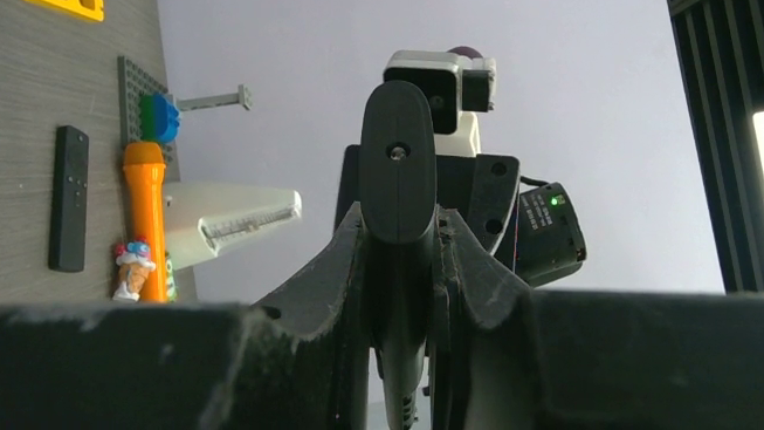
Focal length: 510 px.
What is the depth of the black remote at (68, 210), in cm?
53.1
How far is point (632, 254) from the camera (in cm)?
92.2
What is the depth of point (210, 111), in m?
0.881
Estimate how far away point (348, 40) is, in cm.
91.0
